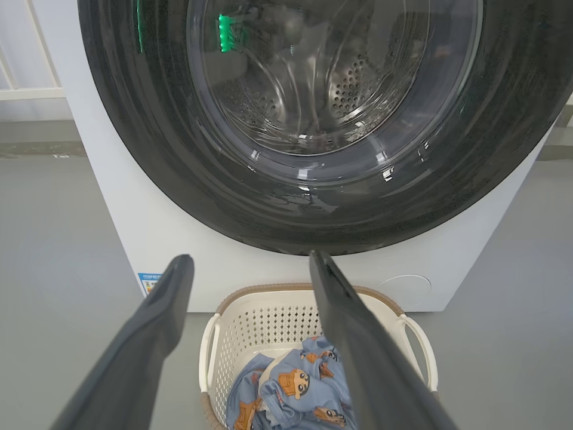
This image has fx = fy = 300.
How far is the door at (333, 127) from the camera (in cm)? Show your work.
Real span: about 43.4 cm
Edge pixels: (115, 127), (549, 127)
Span in the image = 549 - 115 = 434 px
Distance = focal length * real span / span in the image = 300 * 43.4 / 434 = 30.0 cm
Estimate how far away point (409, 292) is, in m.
0.509
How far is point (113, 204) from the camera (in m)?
0.401
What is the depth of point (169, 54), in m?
0.286
